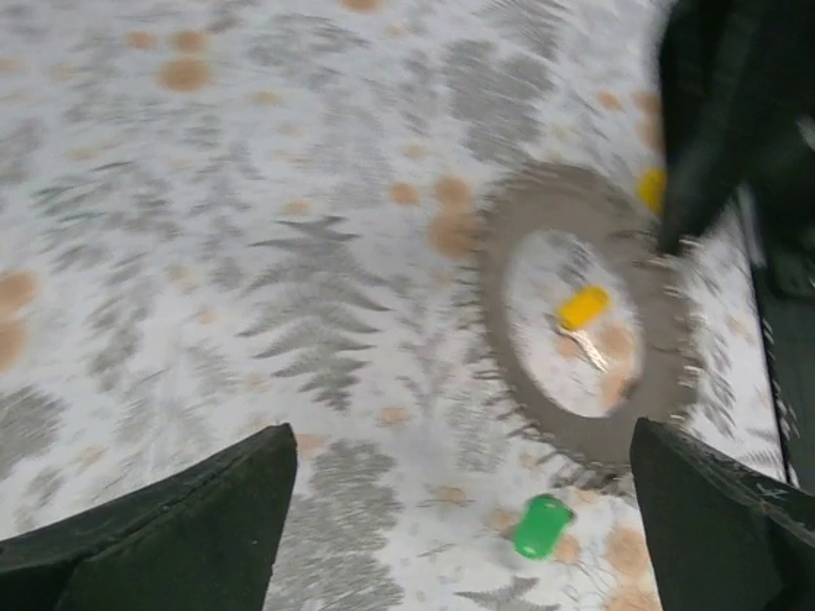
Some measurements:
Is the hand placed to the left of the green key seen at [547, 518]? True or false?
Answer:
True.
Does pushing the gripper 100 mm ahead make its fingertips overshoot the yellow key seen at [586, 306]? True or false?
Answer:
False.
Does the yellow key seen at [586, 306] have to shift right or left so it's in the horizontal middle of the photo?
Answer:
Left.
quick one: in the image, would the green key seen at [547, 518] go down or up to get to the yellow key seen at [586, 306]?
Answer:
Up.
